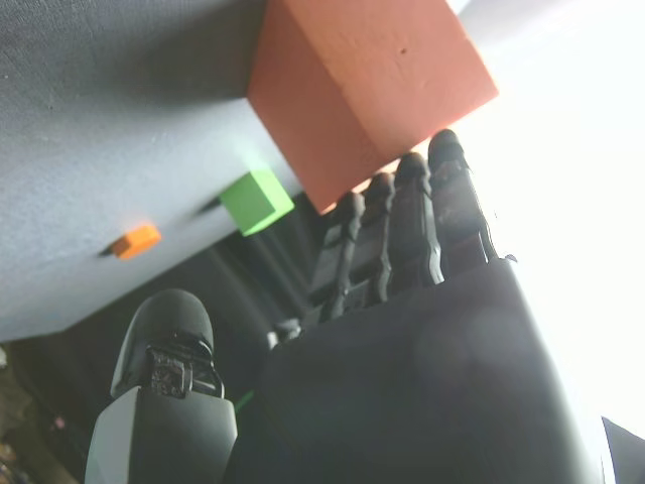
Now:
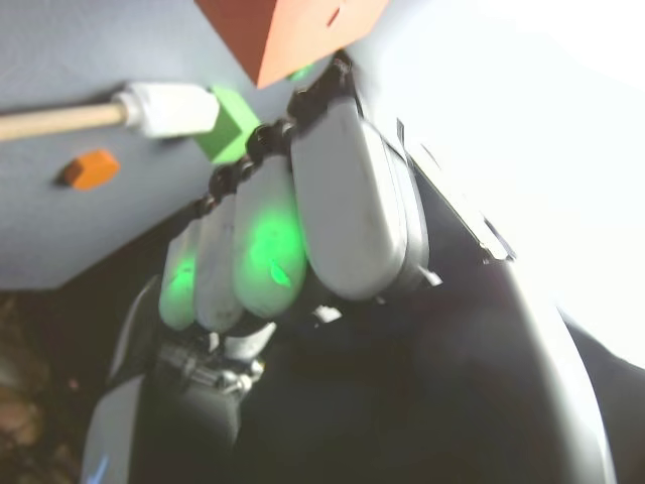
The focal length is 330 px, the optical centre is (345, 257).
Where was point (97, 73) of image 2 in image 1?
[168, 177]
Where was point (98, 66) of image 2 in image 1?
[171, 172]
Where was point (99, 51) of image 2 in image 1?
[176, 164]
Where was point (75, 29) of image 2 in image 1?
[164, 153]
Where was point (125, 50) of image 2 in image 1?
[196, 160]
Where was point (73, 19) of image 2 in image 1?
[165, 148]
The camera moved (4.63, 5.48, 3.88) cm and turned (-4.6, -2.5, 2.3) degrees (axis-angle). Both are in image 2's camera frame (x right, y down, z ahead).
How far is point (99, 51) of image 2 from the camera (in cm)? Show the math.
Same point in image 1: (176, 164)
Lens distortion: small
With the camera's turn undone = (176, 164) rotated by (4.6, 2.5, -2.3) degrees = (186, 144)
Parallax in y = 144 − 51 = 93 px
Pixels from centre = 144 − 257 = -113 px
Depth = (focal length × move down − pixels from centre × move ahead) / parallax = (330 × 5.48 − (-113) × 3.88) / 93 = (1808.4 − (-438.44)) / 93 = 2246.84 / 93 = 24.2 cm
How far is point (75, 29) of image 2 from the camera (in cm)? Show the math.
Same point in image 1: (164, 153)
Lens distortion: too large to triangulate
Depth ≈ 20.8 cm
